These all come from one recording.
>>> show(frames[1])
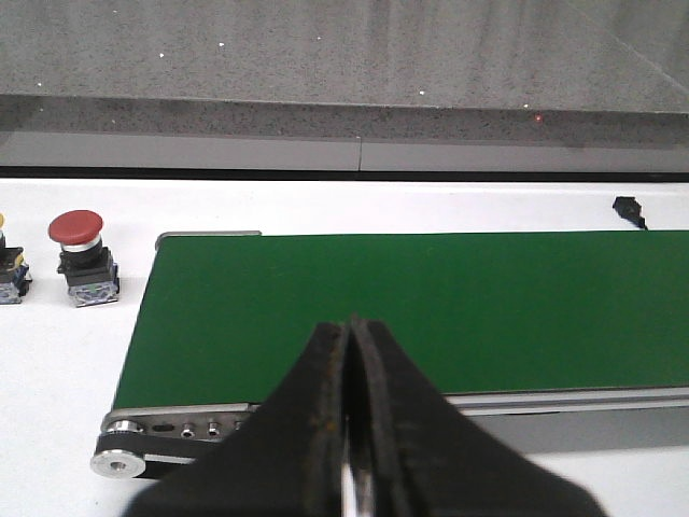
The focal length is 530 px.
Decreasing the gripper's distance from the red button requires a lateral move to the left.
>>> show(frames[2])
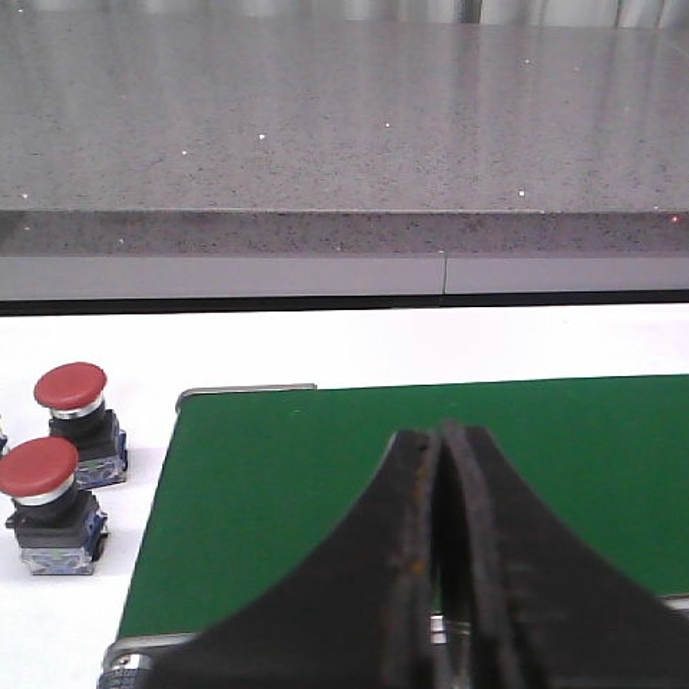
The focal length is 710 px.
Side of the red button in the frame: left.
